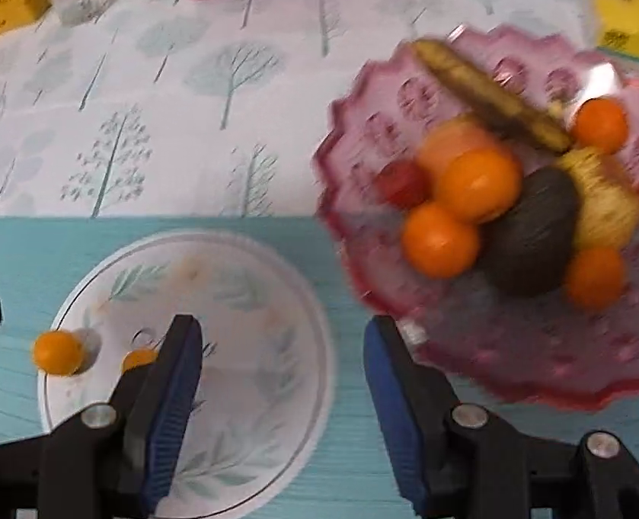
**Question:** Tell me if the spot at pixel (534, 122) is farther away than the spot at pixel (190, 144). Reply YES or NO.
**Answer:** NO.

**Question:** Is the spot at pixel (8, 165) in front of the spot at pixel (534, 155), as seen from the camera? Reply YES or NO.
**Answer:** NO.

**Question:** Tell me if the spot at pixel (552, 416) is nearer to the camera than 16 cm. Reply YES or NO.
**Answer:** NO.

